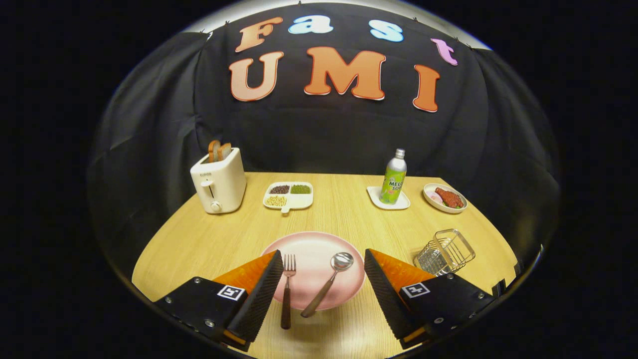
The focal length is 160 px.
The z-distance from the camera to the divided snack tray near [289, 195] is 0.50 m.
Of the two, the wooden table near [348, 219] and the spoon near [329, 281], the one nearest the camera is the spoon.
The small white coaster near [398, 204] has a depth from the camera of 0.48 m.
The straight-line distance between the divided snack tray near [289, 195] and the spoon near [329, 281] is 0.32 m.
